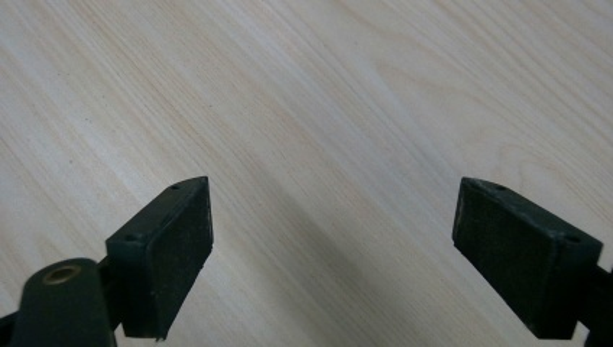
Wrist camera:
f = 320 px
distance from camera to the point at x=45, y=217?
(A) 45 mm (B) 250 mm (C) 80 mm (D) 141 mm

D

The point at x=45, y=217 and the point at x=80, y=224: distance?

16 mm

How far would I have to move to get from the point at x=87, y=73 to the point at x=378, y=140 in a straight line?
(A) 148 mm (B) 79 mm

A

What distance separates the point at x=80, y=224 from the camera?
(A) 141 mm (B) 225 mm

A

